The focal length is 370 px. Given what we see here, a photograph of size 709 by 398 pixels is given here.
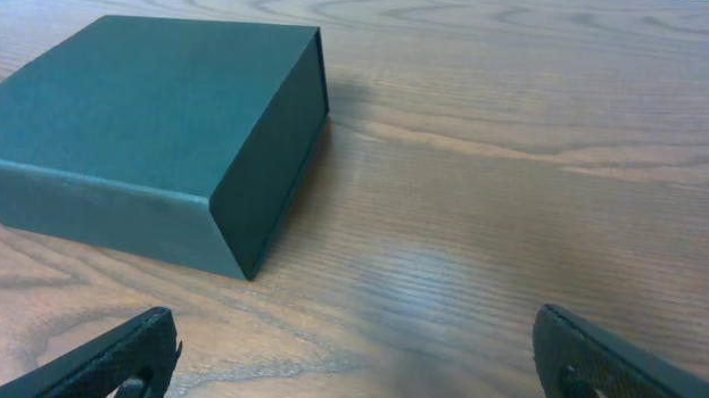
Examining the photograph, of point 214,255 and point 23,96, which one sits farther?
point 23,96

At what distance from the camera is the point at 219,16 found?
19.65 inches

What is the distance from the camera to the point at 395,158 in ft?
1.002

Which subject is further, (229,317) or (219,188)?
(229,317)

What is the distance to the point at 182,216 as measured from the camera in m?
0.192

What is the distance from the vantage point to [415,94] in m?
0.361

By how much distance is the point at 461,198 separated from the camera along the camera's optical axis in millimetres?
276

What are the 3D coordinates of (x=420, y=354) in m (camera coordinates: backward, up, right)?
(-0.206, -0.087, 0.037)

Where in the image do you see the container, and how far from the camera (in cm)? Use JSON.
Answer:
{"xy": [138, 122], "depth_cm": 21.6}

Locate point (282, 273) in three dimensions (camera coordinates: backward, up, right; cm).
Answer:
(-24.2, -4.9, -4.7)

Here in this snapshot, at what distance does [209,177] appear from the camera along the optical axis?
0.607 ft

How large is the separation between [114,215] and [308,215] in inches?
4.81

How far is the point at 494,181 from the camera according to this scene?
285 millimetres

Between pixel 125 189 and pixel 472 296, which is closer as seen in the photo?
pixel 125 189

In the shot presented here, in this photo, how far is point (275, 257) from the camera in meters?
0.250

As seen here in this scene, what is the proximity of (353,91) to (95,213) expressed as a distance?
24.6 cm

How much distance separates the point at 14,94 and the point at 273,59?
174 millimetres

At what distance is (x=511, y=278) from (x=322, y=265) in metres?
0.120
